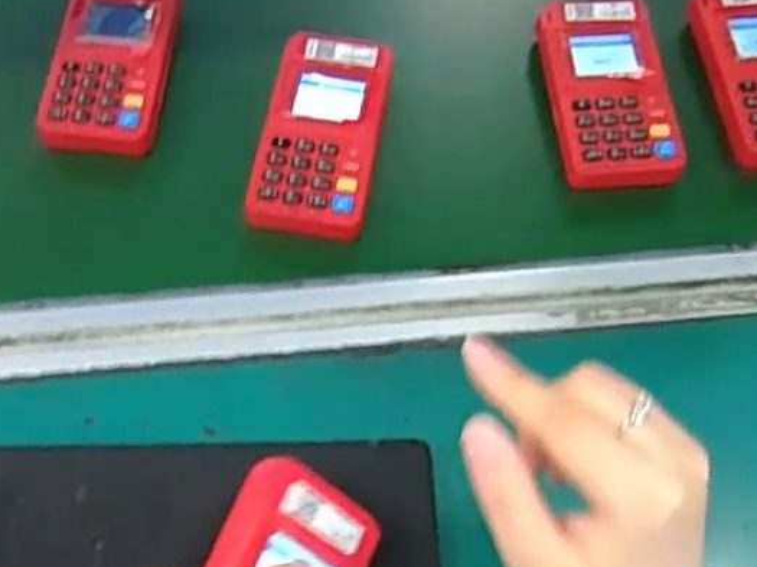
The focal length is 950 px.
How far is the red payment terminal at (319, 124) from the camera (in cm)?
51.4
